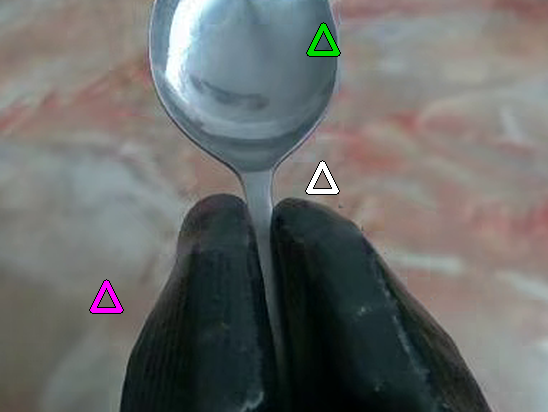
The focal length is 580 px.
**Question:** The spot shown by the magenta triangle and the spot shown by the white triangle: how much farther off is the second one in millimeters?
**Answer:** It's 59 mm deeper.

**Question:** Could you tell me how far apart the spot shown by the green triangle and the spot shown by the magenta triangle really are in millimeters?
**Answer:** I'd say 110 mm.

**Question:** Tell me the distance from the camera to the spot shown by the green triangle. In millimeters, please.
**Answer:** Approximately 130 mm.

